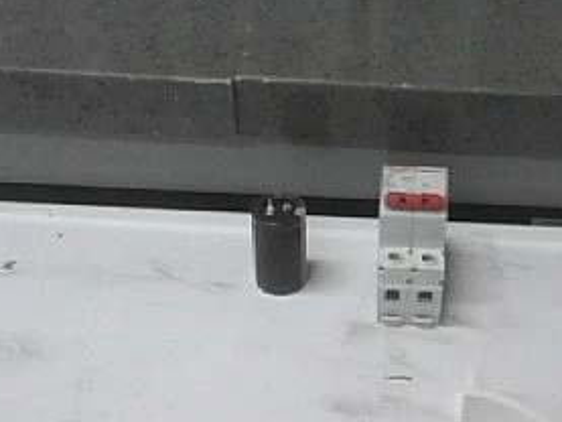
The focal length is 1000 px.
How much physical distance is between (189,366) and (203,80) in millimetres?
159

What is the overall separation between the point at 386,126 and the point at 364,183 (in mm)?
56

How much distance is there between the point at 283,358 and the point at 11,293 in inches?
6.34

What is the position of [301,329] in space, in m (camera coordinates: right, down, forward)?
(0.011, 0.064, 0.539)

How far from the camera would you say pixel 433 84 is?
55.3 centimetres

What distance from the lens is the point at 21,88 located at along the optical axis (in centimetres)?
58.4

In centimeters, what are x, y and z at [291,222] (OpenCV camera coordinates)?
(0.5, 0.6, 53.4)

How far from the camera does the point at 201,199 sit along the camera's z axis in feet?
2.079

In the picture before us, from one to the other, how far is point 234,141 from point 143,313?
0.379 ft

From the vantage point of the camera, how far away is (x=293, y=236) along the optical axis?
54.0 centimetres

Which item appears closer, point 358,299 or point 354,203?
point 358,299

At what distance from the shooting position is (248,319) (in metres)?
0.547

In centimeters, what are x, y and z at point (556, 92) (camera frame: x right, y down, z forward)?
(15.1, -6.5, 54.1)

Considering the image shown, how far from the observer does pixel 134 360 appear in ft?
1.729

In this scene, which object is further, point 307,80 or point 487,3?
point 487,3

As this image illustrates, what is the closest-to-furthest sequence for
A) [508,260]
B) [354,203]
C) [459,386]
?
[459,386]
[508,260]
[354,203]

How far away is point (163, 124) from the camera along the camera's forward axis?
587 mm

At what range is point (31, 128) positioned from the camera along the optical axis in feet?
1.974

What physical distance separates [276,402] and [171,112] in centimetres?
18.2

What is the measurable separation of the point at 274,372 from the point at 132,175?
0.177 m

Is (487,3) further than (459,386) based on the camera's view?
Yes

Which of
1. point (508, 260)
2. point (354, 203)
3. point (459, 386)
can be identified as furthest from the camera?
point (354, 203)

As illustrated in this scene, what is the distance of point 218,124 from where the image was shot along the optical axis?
58.2cm
